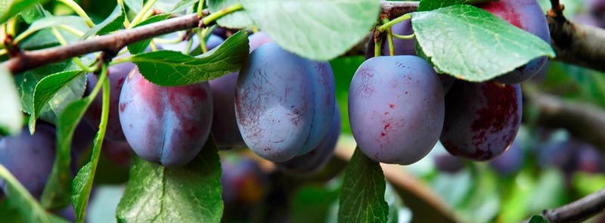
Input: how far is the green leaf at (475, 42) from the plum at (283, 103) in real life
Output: 9.0 cm
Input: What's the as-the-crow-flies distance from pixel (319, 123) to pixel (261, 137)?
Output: 2.8 cm
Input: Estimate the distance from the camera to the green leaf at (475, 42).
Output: 45.2 cm
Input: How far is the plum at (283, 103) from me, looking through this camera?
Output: 48.6 cm
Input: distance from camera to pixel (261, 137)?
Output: 49.3 cm
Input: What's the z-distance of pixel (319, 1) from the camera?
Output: 44.0 cm
